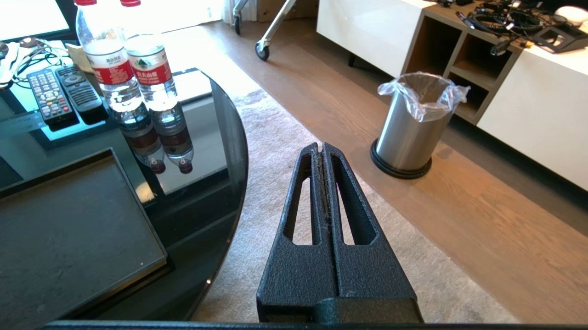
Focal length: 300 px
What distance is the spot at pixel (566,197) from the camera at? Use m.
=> 1.040 metres.
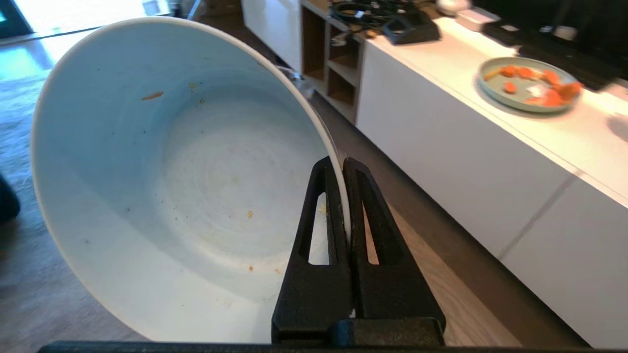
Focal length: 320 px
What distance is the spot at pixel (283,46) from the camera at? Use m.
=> 1.411 metres.
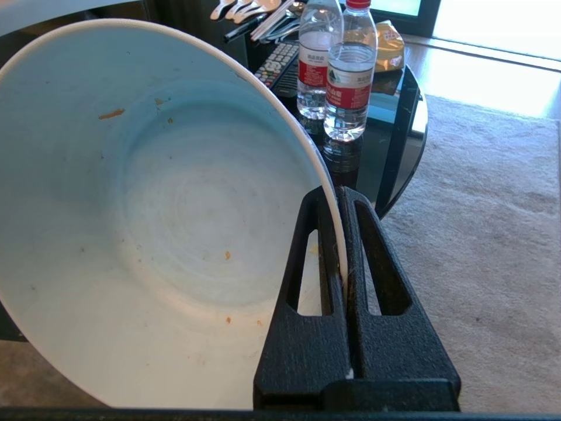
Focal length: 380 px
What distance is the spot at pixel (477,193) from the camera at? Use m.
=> 1.086 metres.
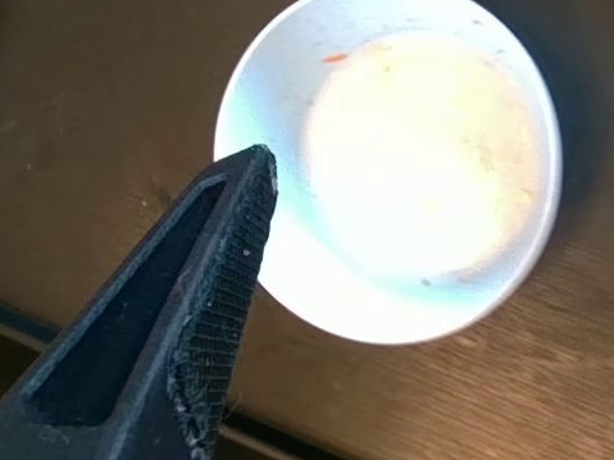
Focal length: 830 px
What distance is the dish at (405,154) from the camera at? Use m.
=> 0.314 metres.
